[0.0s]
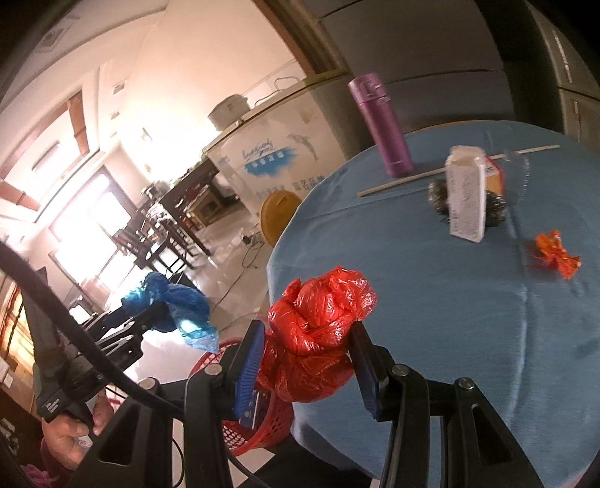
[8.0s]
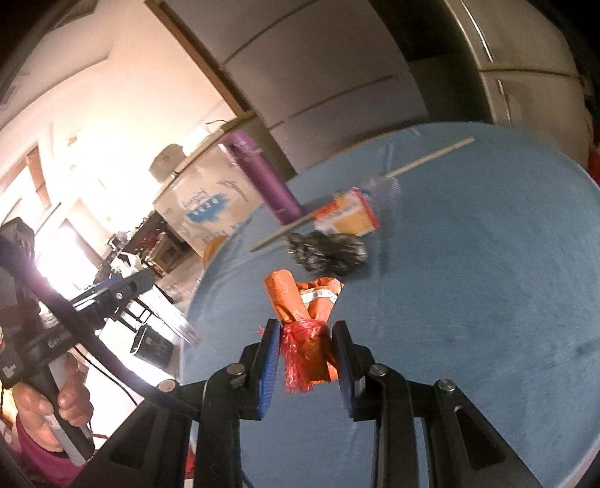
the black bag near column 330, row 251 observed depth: 29.5 centimetres.
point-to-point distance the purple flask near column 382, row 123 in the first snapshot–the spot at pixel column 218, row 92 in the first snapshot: 221.3 centimetres.
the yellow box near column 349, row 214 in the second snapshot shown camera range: 32.2 centimetres.
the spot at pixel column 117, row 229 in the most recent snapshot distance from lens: 370.5 centimetres.
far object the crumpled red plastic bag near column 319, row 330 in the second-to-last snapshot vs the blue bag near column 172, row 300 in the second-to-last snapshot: The blue bag.
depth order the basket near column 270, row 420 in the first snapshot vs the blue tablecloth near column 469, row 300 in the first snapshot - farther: The basket.
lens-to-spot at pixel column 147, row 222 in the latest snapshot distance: 204.0 centimetres.
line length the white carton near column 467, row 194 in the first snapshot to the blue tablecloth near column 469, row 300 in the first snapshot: 12.4 centimetres.
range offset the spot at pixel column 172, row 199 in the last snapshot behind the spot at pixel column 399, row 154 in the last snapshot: 93.1 centimetres.
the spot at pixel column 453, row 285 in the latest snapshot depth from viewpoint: 21.2 centimetres.
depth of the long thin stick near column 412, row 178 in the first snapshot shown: 40.5 centimetres.
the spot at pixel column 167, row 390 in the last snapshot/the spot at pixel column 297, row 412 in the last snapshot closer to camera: The spot at pixel column 167, row 390 in the last snapshot.
